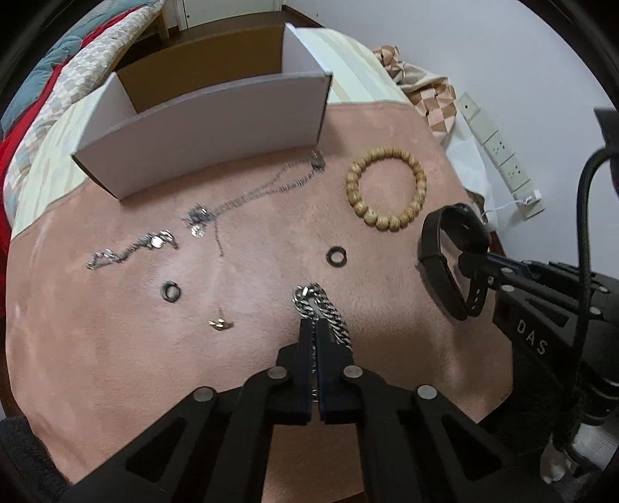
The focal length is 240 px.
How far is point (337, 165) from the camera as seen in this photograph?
0.17 metres

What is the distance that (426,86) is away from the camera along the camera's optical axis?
1.697ft

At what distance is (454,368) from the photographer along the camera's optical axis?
142 millimetres

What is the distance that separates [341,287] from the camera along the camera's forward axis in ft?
0.49

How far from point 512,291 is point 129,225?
0.814 feet

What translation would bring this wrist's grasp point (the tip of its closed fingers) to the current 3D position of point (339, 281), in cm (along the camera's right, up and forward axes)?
(1.8, 2.3, 2.0)

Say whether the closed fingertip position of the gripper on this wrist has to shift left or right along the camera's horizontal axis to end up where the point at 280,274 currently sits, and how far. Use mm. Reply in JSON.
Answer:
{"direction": "left", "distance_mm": 19}

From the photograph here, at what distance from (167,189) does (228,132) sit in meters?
0.07

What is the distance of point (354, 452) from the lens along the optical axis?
0.12 m

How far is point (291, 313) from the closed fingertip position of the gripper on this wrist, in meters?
0.02

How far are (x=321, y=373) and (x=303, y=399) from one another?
14 millimetres

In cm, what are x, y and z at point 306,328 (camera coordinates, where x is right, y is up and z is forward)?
(-0.2, -2.9, 10.4)

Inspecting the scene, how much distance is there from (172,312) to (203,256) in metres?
0.04

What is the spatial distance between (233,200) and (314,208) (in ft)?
0.19

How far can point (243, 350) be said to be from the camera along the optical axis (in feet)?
0.43

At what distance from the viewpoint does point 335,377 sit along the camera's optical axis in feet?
0.25

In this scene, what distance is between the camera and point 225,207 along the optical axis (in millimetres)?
156

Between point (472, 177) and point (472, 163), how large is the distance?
0.09 metres

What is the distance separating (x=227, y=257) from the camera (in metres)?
0.15

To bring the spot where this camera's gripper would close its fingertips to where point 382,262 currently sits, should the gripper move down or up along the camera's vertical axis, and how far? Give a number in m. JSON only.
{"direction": "up", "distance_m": 0.035}

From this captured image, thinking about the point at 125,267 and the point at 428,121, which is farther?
the point at 428,121

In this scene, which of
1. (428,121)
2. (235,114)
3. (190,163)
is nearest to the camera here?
(235,114)

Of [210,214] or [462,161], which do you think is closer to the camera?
[210,214]

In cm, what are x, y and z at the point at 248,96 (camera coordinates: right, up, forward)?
(-3.8, 10.0, 11.3)

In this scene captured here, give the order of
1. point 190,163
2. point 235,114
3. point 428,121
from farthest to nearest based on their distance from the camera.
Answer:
1. point 428,121
2. point 190,163
3. point 235,114

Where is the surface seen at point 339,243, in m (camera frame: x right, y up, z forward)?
(0.019, 0.013, 0.157)
